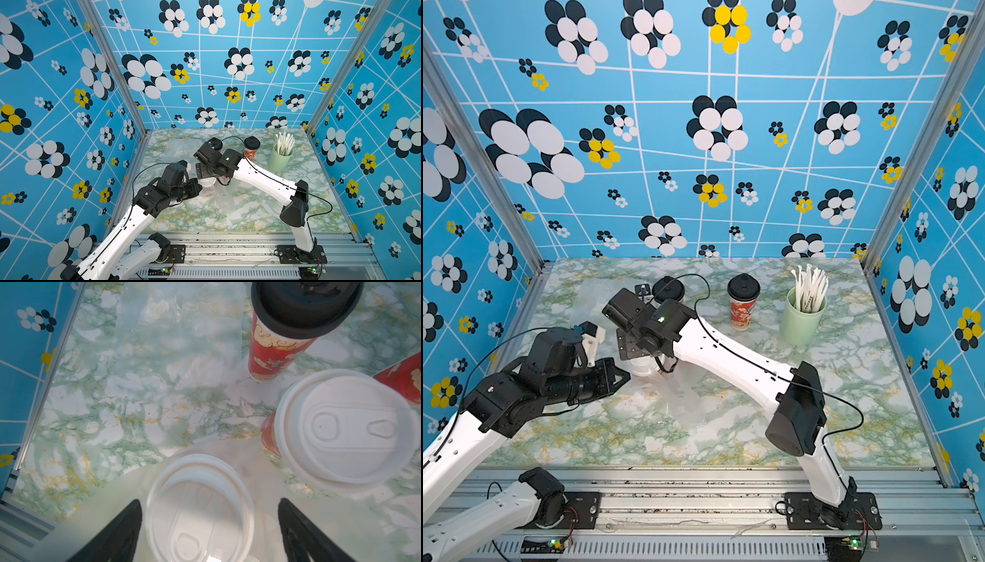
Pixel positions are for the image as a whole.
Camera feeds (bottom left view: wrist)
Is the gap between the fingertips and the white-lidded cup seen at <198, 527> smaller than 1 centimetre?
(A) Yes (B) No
B
